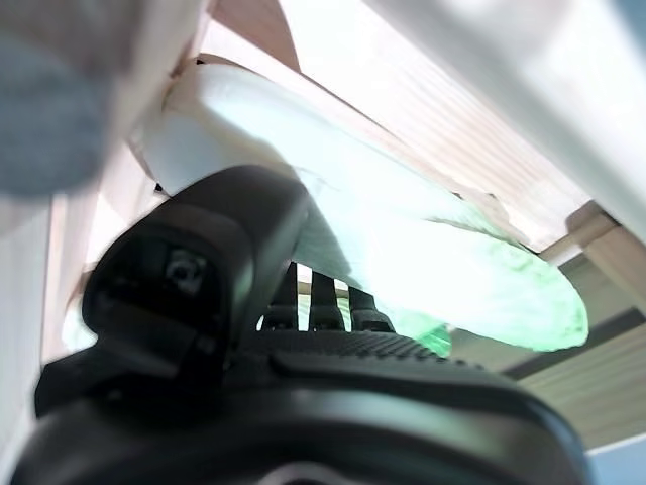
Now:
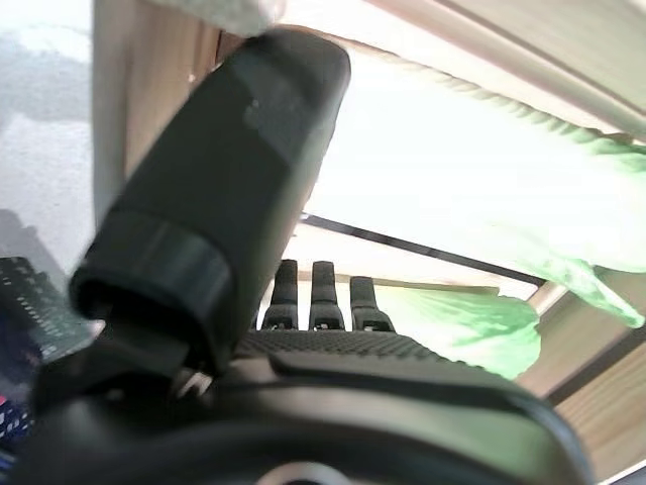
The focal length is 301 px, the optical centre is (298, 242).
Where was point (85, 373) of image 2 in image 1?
on the gripper
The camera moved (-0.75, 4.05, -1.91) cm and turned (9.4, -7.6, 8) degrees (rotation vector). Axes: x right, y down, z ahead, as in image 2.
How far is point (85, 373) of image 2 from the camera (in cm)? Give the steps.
In image 1: it moves with the camera, so can't triangulate
Depth by eye ≈ 4.4 cm
